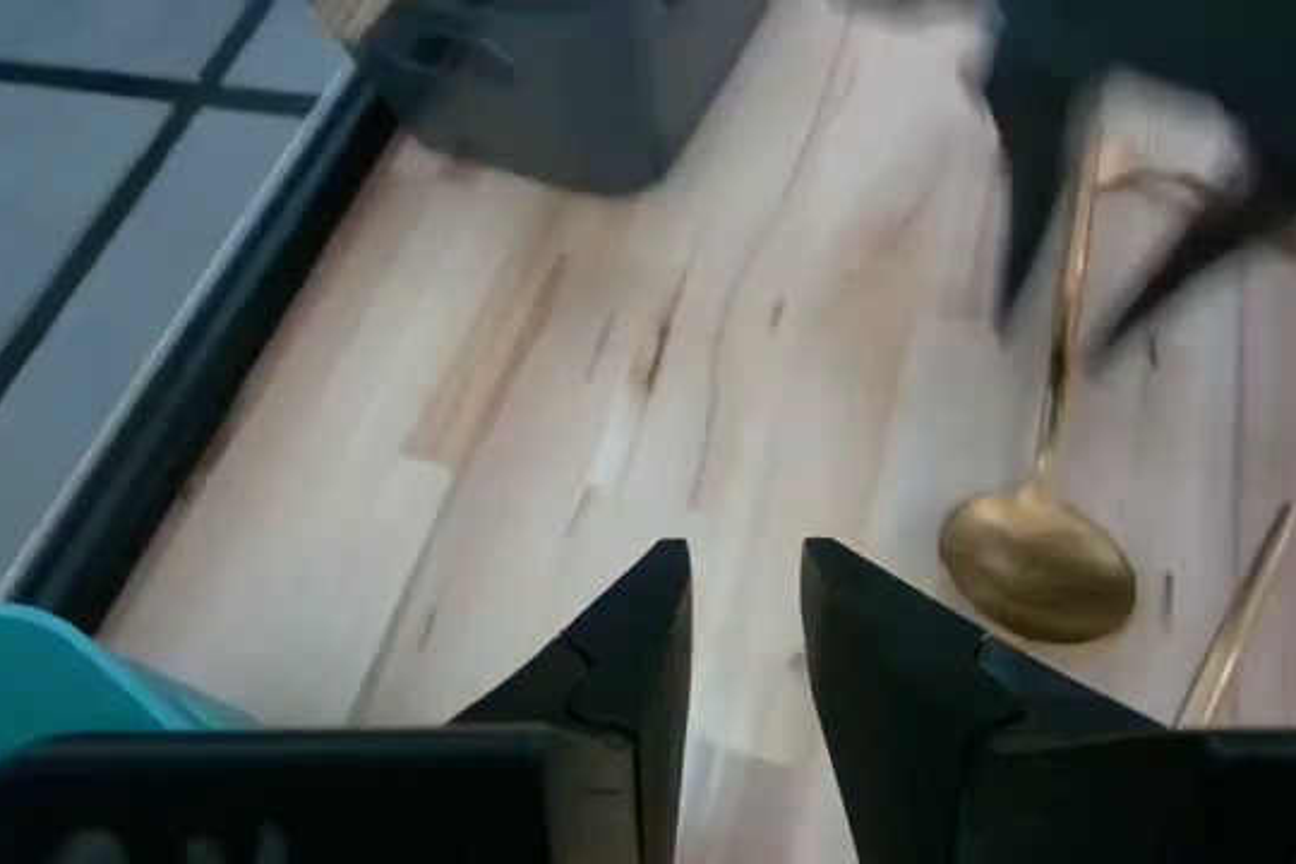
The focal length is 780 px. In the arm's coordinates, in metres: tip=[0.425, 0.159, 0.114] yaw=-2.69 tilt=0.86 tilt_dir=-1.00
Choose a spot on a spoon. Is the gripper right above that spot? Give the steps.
Spoon: at (1040, 558)
Going straight down, the gripper lands at: (774, 713)
Offset right in the picture ≈ 0.074 m
Offset up in the picture ≈ 0.036 m
Picture right, in the arm's axes = (cos(yaw), sin(yaw)) = (cos(-2.69), sin(-2.69)) = (-0.900, -0.436)
Picture up, in the arm's axes = (-sin(yaw), cos(yaw)) = (0.436, -0.900)
Move = offset right × picture right + offset up × picture up = 0.074 × (-0.900, -0.436) + 0.036 × (0.436, -0.900) = (-0.051, -0.065) m
Goal = tip + move = (0.425, 0.159) + (-0.051, -0.065) = (0.374, 0.094) m
Length of the move = √((-0.051)² + (-0.065)²) = 0.083 m
Lined up (within 0.02 m)? 0.083 ≥ 0.02, so no
